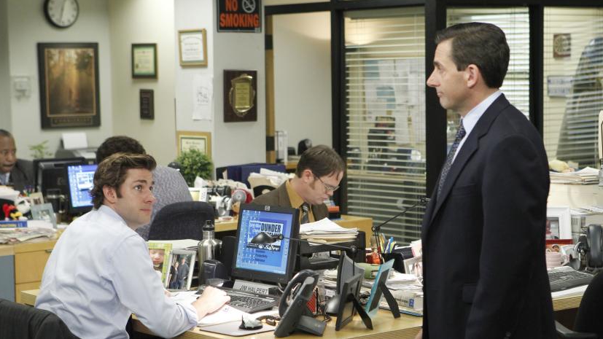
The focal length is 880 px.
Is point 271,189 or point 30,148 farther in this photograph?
point 30,148

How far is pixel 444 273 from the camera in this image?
250cm

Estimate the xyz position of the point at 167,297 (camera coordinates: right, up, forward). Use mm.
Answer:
(-485, -464, 3201)

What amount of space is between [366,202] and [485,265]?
16.1 feet

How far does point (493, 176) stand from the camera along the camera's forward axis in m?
2.35

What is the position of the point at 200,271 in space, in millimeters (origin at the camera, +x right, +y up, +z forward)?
(-451, -454, 3934)

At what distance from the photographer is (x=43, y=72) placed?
949 cm

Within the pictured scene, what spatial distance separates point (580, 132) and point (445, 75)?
15.3ft

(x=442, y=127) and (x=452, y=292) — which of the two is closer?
(x=452, y=292)

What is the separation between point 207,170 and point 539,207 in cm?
516

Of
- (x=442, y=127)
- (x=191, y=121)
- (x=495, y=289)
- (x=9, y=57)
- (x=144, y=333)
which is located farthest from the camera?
(x=9, y=57)

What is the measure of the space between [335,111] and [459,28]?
15.8ft

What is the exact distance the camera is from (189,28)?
7515mm

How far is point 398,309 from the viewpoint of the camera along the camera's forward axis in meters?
3.39

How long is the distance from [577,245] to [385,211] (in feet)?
10.0

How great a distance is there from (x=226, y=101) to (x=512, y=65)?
2372mm

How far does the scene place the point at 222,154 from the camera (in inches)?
294

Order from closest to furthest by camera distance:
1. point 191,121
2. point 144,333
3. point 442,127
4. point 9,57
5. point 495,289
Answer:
point 495,289, point 144,333, point 442,127, point 191,121, point 9,57

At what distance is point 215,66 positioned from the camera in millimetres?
7355

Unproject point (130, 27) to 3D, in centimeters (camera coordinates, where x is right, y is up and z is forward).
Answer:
(-189, 157, 974)

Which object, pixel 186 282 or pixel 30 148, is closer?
pixel 186 282

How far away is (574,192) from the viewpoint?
4684 millimetres

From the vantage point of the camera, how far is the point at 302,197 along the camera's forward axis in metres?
4.47
